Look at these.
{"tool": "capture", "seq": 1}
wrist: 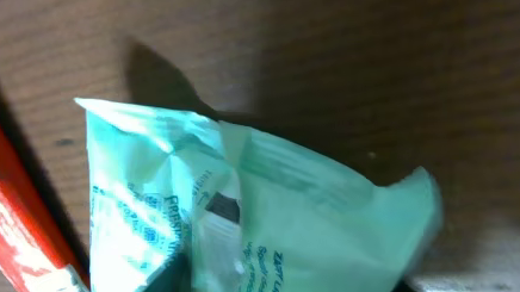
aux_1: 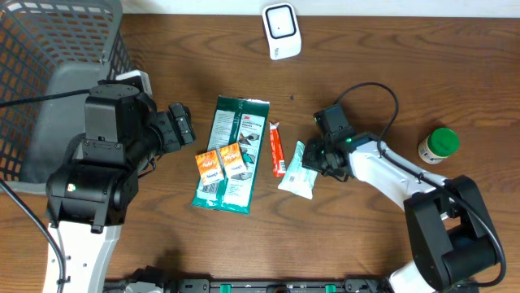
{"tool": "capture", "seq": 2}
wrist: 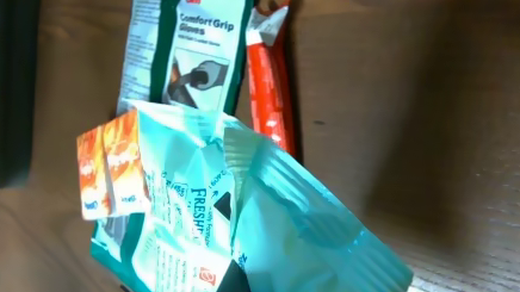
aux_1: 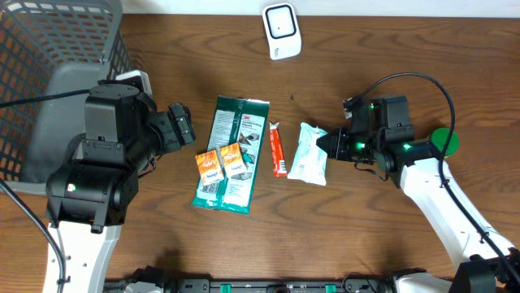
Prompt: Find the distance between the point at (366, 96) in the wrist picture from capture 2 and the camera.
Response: about 208 millimetres

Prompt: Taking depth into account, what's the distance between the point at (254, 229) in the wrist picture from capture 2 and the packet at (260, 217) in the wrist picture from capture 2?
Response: about 3 millimetres

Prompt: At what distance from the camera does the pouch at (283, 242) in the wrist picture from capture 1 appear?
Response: about 79 millimetres

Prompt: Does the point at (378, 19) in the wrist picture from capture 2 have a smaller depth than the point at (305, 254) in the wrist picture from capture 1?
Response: no

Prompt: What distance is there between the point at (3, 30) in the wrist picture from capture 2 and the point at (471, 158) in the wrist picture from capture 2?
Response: about 490 millimetres

